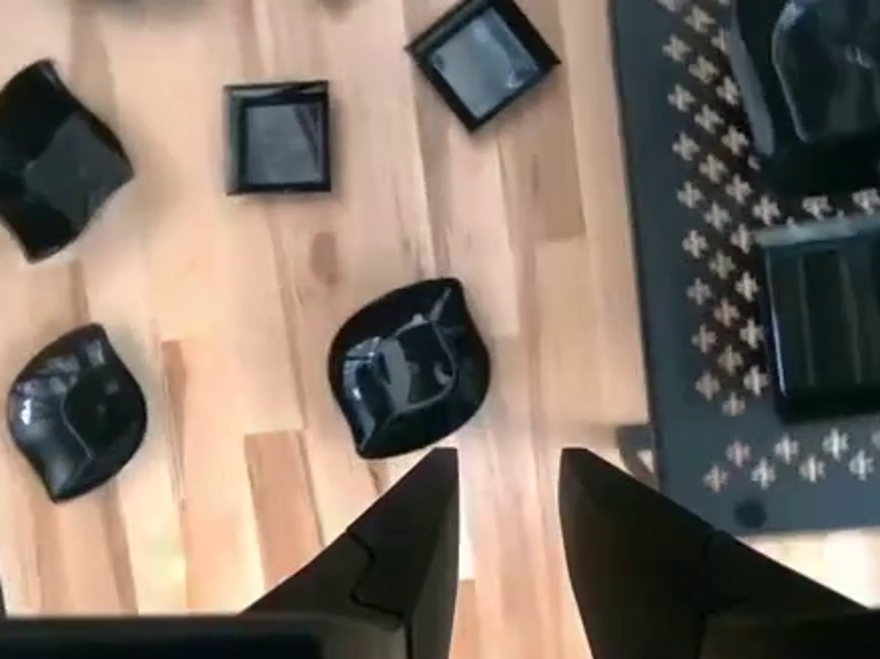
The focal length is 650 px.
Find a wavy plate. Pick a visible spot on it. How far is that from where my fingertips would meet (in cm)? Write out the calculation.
Where the fingertips would meet: at (518, 472), depth ≈ 10.9 cm
Wavy plate: at (409, 369), depth ≈ 35.9 cm
Ahead = object depth - fingertip depth = 35.9 - 10.9 = 25.0 cm
Right of the fingertips ≈ -3.6 cm
Down from the fingertips ≈ -1.4 cm
Straight-line distance = √(ahead² + right² + down²) = √(25.0² + (-3.6)² + (-1.4)²) = 25.3 cm
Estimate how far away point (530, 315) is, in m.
0.376
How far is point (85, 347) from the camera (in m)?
0.380
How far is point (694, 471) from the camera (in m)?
0.224
